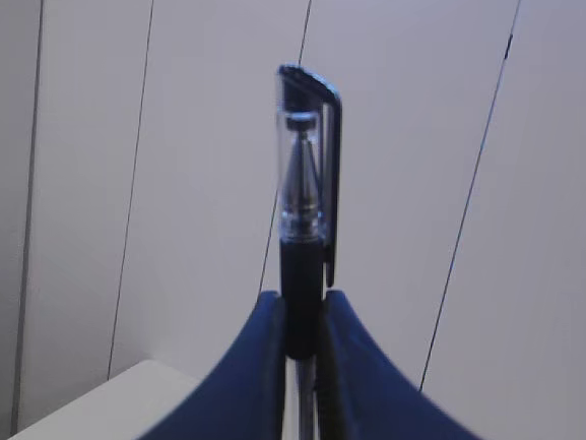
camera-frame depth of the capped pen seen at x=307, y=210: 105 mm
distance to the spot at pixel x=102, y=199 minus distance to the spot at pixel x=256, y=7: 311 mm
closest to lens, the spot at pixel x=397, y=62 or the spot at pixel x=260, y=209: The spot at pixel x=397, y=62
